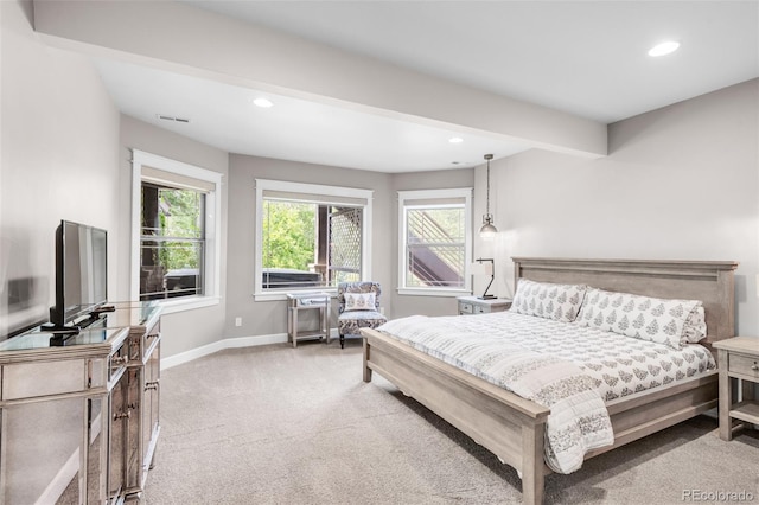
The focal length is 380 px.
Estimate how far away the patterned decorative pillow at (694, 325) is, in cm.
291.6
